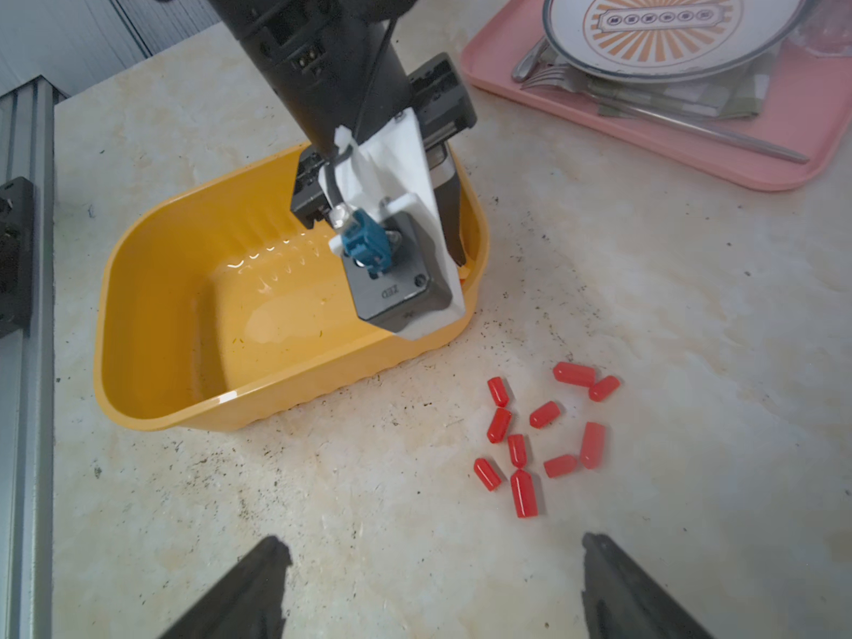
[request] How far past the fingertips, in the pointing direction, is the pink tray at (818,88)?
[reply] 26.6 cm along the approach axis.
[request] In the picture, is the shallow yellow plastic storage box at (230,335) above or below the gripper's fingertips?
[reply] In the picture, the shallow yellow plastic storage box at (230,335) is above the gripper's fingertips.
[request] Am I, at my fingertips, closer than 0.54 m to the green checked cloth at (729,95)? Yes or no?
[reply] yes
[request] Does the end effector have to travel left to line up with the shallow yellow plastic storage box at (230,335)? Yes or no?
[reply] yes
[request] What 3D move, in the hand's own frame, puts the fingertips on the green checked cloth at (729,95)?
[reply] The gripper should go 21.7 cm right, 11.6 cm up and 25.7 cm forward.
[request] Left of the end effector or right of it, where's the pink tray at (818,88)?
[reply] The answer is right.
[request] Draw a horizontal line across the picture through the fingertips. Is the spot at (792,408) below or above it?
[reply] The spot at (792,408) appears above the fingertips in the picture.
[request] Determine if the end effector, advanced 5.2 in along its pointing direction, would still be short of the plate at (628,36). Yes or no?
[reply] yes
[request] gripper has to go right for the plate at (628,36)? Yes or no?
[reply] yes
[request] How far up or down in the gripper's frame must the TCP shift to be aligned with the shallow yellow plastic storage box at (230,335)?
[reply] It's 3.9 cm down.
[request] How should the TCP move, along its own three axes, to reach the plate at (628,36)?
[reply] Measured from the fingertips in the tool frame, the plate at (628,36) lies 16.0 cm right, 16.1 cm up and 32.0 cm forward.
